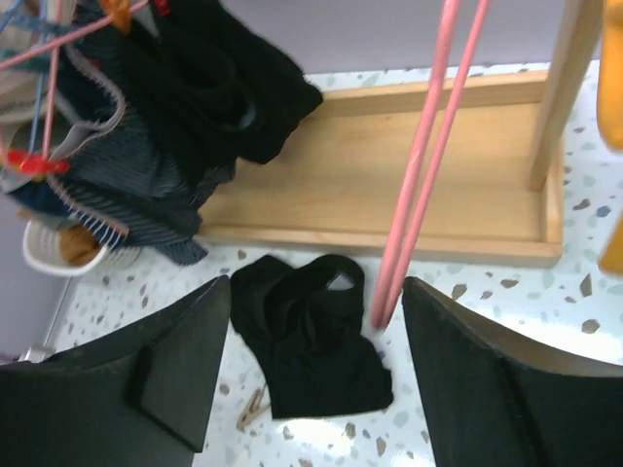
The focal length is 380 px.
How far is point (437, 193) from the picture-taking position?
51.8 cm

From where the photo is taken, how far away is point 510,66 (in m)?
0.538

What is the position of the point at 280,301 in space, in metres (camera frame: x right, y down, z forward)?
(-0.050, 0.081, 0.505)

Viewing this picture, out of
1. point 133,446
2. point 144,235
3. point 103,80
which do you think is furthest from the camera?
point 144,235

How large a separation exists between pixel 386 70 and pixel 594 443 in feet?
2.101

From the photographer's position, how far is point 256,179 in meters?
0.639

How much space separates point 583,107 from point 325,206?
36.2 cm

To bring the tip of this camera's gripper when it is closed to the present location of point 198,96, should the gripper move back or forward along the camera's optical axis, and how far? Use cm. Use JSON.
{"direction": "forward", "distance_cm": 24.0}

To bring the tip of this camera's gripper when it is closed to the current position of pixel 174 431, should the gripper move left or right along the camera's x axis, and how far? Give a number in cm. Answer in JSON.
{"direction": "left", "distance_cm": 3.4}

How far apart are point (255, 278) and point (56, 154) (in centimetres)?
28.1

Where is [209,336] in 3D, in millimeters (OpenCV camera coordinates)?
(-34, 30, 120)

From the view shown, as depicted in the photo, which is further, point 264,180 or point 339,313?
point 264,180

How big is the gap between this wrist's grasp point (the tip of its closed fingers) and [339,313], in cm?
33.7

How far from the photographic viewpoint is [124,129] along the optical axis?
0.398m

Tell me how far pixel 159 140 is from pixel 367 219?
288 millimetres

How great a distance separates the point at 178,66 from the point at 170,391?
1.210ft

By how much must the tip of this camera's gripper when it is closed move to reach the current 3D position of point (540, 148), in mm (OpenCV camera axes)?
(221, -108, 227)

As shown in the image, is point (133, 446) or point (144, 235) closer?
point (133, 446)

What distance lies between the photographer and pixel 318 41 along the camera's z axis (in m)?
0.591

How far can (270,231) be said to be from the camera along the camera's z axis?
0.545 m

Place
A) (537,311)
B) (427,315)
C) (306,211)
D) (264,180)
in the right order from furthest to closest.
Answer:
1. (264,180)
2. (306,211)
3. (537,311)
4. (427,315)

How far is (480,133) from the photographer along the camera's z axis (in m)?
0.519

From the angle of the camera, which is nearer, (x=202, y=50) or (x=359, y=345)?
(x=202, y=50)

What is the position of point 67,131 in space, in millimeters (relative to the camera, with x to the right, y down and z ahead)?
(-257, -110, 387)

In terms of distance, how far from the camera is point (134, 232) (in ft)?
1.500

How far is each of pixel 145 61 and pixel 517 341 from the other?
1.311 ft

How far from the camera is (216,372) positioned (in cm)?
12.9
